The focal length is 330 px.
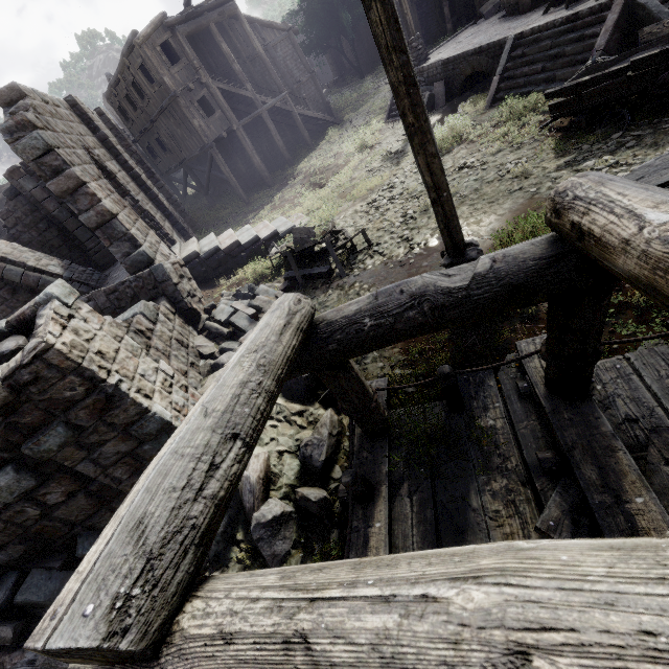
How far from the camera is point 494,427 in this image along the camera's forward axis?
165 inches

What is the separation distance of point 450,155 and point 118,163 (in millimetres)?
13448

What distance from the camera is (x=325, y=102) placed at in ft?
90.2

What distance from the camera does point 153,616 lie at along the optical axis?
1115 mm

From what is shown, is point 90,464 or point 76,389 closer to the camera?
point 76,389

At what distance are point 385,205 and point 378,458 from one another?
8.93 m

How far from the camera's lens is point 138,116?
2273 centimetres

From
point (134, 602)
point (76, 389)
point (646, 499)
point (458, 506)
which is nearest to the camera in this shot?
point (134, 602)

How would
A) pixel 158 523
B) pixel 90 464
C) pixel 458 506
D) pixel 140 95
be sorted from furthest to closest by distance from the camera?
pixel 140 95 → pixel 90 464 → pixel 458 506 → pixel 158 523

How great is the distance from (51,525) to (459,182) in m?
11.6

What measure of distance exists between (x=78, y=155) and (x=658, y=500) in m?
14.2

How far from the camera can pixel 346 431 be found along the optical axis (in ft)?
17.9

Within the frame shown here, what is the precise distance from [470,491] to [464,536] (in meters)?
0.48

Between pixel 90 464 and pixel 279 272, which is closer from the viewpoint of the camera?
pixel 90 464

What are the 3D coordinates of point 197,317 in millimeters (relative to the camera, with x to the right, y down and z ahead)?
(-3756, -471, 9141)

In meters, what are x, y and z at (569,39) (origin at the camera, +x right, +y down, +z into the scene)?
(7.12, -8.96, 10.15)

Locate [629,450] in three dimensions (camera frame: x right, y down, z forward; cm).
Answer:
(288, 113, 326)

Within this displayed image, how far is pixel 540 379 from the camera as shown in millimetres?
4148

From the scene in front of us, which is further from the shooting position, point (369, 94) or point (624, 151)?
point (369, 94)

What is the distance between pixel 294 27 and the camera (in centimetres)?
2475

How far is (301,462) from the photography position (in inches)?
197

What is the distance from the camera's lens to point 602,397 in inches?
146

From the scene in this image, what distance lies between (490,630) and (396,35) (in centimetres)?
469
